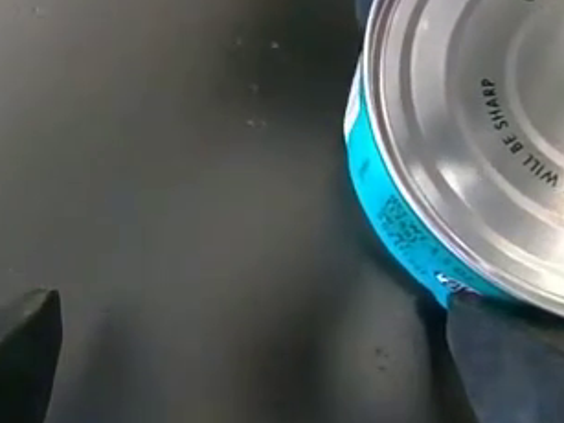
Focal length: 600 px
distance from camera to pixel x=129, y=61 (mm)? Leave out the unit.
141
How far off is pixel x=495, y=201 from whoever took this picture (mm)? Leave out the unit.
101
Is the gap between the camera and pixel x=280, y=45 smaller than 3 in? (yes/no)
No
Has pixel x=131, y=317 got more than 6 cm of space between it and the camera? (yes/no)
Yes
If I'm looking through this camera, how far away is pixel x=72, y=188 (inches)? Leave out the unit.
5.2
